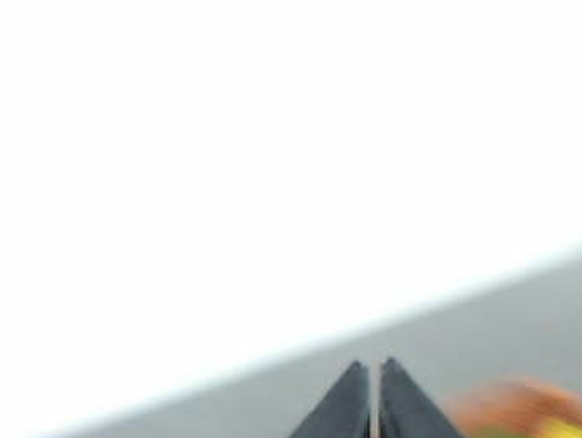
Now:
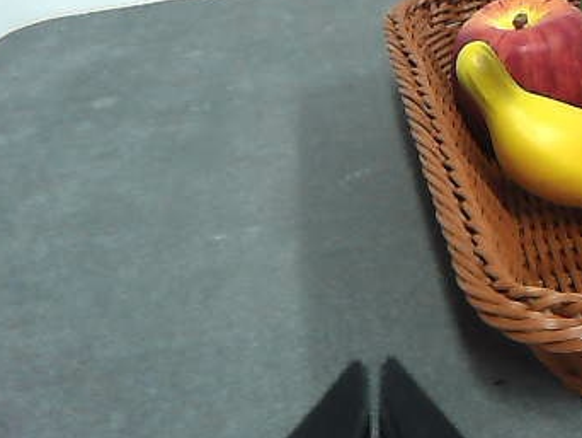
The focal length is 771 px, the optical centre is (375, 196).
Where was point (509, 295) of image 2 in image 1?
out of view
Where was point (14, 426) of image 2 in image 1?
out of view
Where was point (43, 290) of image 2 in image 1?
out of view
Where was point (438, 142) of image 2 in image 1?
out of view
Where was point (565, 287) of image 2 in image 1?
out of view
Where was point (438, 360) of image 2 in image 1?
out of view
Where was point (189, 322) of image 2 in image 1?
out of view
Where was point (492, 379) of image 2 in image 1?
out of view
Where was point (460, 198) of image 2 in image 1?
out of view
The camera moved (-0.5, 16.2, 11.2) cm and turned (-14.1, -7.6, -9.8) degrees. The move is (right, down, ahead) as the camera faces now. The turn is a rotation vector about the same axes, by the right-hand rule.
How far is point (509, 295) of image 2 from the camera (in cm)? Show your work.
Match in image 1: out of view, so can't triangulate
Depth ≈ 22.0 cm
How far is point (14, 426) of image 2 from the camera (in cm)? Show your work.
Match in image 1: out of view, so can't triangulate
Depth ≈ 28.6 cm
